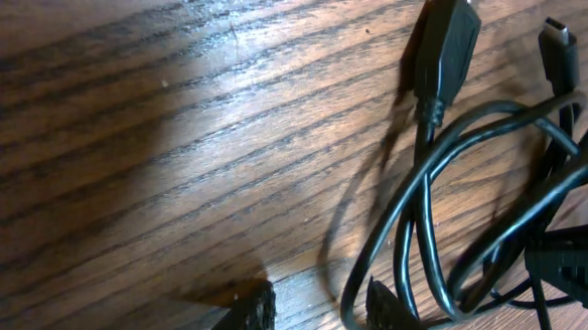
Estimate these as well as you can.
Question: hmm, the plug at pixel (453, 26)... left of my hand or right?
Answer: right

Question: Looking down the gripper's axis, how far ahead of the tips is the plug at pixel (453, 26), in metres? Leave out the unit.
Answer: 0.030

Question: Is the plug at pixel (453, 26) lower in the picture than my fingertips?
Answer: no

